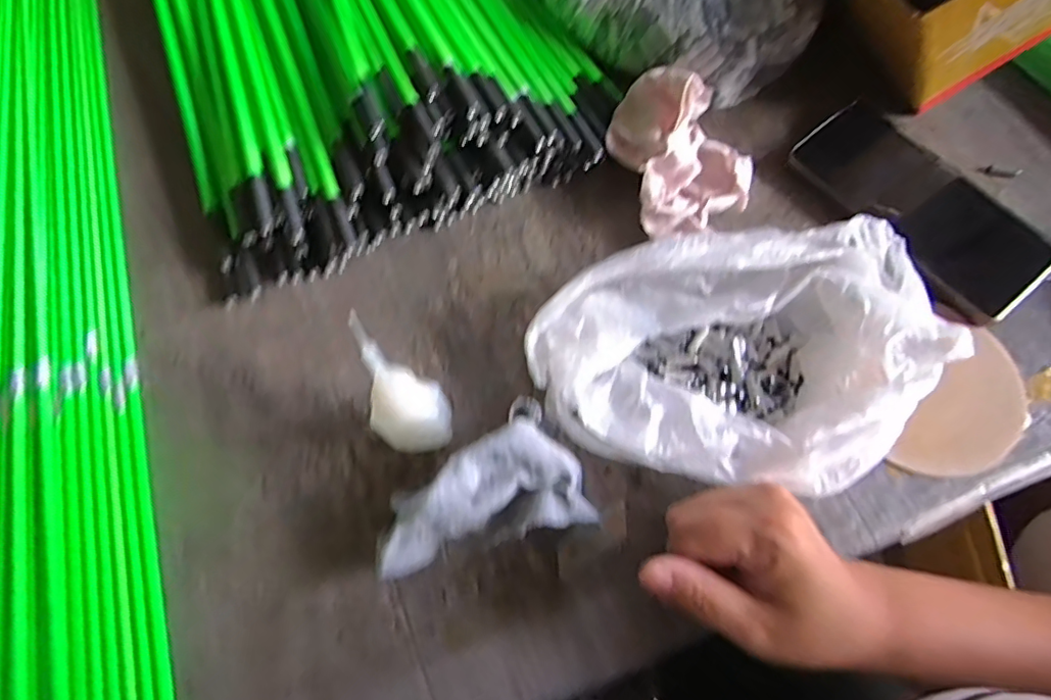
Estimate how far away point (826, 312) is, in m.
0.29
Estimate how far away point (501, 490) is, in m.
0.27
